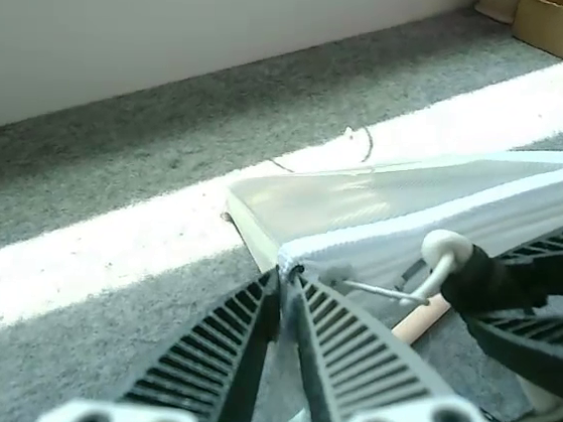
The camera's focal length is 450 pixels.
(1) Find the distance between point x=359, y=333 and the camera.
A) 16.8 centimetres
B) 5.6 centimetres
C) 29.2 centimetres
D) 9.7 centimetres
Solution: D) 9.7 centimetres
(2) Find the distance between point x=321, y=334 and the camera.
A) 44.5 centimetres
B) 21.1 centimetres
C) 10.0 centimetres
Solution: C) 10.0 centimetres
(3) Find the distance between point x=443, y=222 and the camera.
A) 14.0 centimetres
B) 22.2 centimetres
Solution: A) 14.0 centimetres
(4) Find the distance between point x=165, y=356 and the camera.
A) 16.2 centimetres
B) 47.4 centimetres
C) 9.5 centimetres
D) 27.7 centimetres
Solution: C) 9.5 centimetres
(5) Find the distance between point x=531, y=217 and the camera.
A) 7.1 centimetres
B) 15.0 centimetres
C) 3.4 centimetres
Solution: B) 15.0 centimetres
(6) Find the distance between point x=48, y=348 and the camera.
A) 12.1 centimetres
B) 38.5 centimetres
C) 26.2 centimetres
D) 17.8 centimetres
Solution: C) 26.2 centimetres
